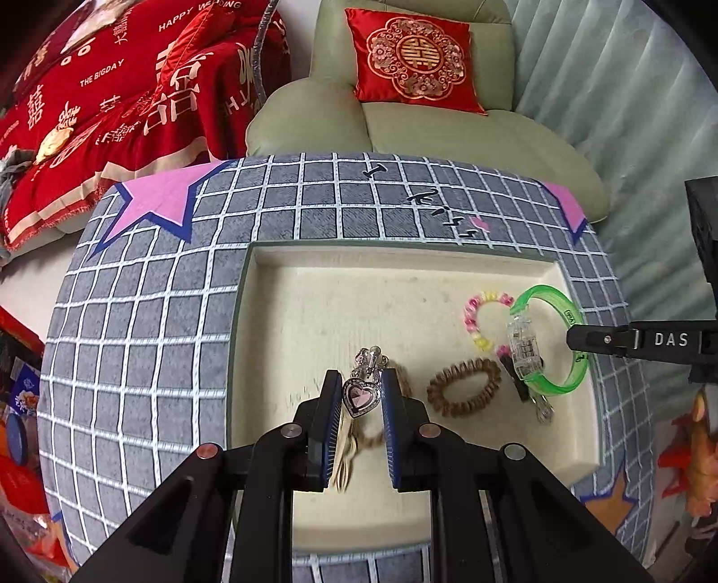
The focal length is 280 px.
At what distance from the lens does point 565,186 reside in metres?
0.521

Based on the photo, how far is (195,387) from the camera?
172mm

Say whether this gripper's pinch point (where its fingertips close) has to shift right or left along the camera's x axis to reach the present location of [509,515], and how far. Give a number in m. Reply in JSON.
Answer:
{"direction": "right", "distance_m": 0.034}

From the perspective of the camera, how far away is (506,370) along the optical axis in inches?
7.95

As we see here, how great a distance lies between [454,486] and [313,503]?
0.462 feet

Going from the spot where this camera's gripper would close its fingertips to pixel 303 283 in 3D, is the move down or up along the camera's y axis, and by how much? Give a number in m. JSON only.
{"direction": "up", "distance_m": 0.053}

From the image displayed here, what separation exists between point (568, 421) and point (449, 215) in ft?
0.793

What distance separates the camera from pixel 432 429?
0.075 m

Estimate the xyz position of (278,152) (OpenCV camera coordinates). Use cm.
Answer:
(-14.0, -26.0, 40.0)

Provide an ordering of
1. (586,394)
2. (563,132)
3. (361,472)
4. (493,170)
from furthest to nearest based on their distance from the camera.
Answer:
(563,132) → (493,170) → (586,394) → (361,472)

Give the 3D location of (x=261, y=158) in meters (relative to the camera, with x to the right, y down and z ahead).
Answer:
(-0.123, -0.181, 0.287)

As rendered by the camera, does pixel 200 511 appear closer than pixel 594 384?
Yes

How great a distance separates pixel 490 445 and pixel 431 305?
0.123 metres

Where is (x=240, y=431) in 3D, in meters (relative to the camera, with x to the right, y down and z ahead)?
(-0.076, 0.079, 0.150)

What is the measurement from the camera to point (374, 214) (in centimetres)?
26.0

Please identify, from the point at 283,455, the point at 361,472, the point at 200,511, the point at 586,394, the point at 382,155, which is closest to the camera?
the point at 200,511

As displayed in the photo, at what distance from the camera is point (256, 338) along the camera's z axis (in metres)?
0.190

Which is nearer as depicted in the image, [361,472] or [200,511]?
[200,511]

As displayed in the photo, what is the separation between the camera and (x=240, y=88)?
1.490ft

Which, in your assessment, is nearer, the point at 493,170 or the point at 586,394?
the point at 586,394

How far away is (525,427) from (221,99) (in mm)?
791

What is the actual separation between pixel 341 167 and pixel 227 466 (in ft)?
1.007

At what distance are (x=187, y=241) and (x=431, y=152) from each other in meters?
0.493

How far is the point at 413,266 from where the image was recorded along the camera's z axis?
9.04 inches

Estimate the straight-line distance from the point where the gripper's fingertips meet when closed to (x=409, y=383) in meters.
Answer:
0.072

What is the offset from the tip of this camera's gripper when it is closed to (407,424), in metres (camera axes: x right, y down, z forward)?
(0.014, 0.002, -0.051)

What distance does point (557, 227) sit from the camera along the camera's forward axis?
30.8cm
